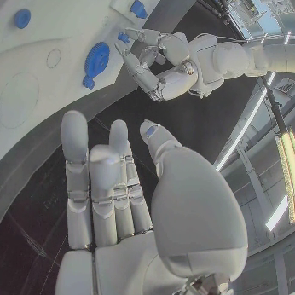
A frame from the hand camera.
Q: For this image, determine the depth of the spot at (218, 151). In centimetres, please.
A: ~114.1 centimetres.
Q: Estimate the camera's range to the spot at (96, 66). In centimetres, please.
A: ~20.2 centimetres.
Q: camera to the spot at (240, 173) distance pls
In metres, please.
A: ~1.946 metres.
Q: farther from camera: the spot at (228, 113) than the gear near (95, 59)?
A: Yep.
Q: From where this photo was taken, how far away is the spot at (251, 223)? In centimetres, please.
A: ~132.9 centimetres.
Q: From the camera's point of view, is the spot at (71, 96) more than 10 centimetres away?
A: Yep.
